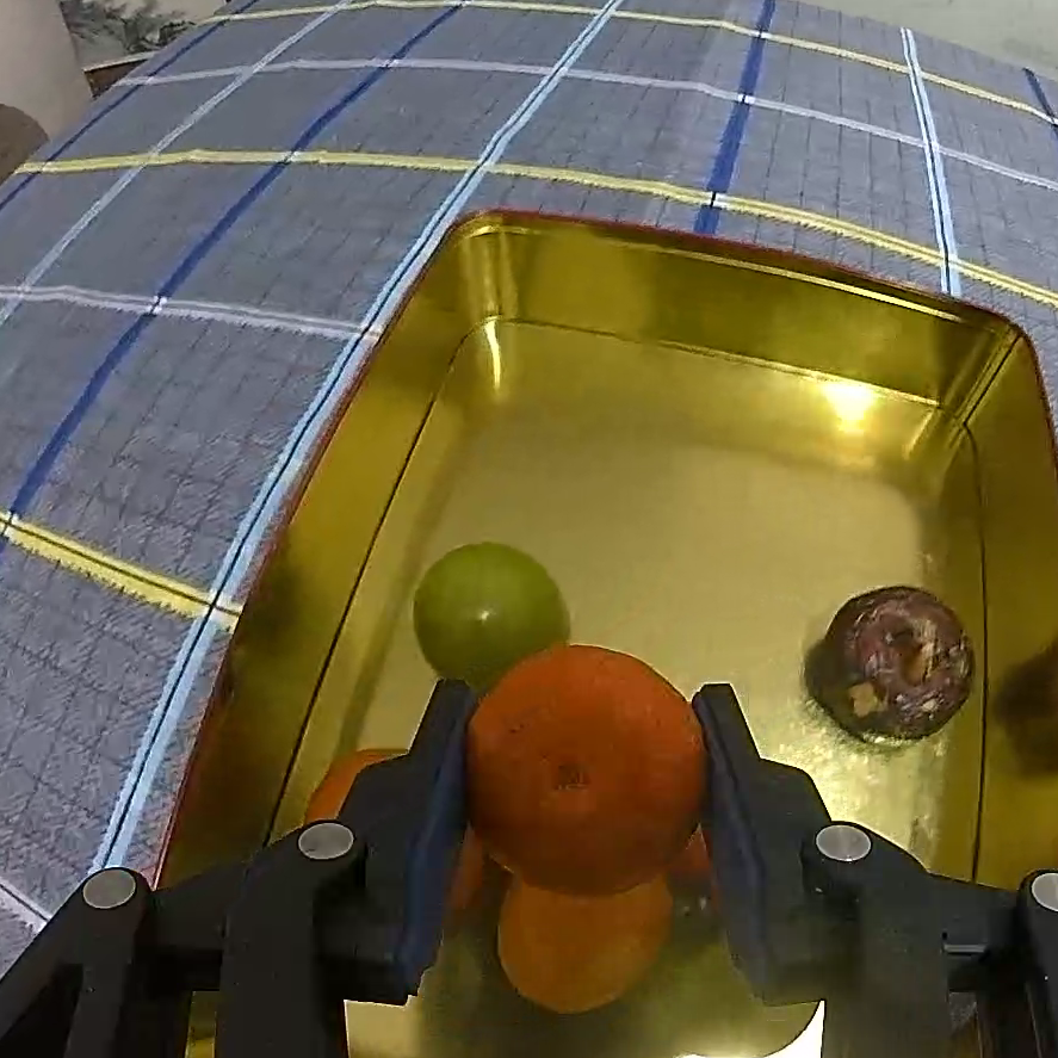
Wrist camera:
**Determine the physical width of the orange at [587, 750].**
Approximately 0.033 metres

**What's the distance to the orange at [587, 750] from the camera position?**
Approximately 0.094 metres

